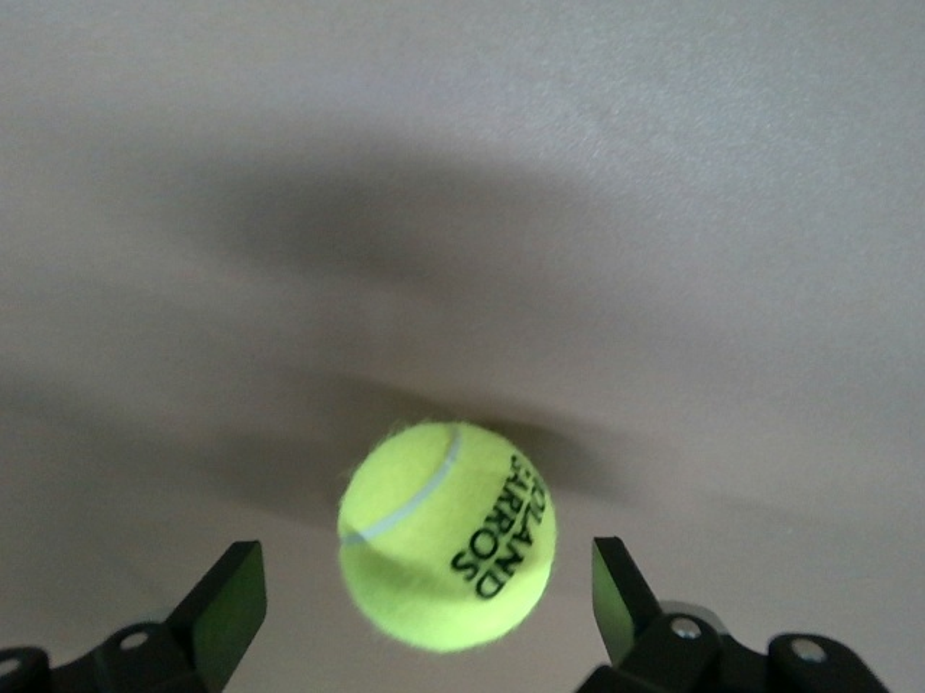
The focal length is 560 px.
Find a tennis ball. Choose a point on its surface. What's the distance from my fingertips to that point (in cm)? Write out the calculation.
Where the fingertips would meet: pixel (429, 552), depth ≈ 16.4 cm
Tennis ball: pixel (448, 516), depth ≈ 14.6 cm
Forward = object depth - fingertip depth = 14.6 - 16.4 = -1.8 cm
Right of the fingertips ≈ 0.6 cm
Down from the fingertips ≈ -1.6 cm
Straight-line distance = sqrt(forward^2 + right^2 + down^2) = sqrt((-1.8)^2 + 0.6^2 + (-1.6)^2) = 2.5 cm
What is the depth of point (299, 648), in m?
0.235
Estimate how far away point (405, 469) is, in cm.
15.3
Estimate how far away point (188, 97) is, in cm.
16.7
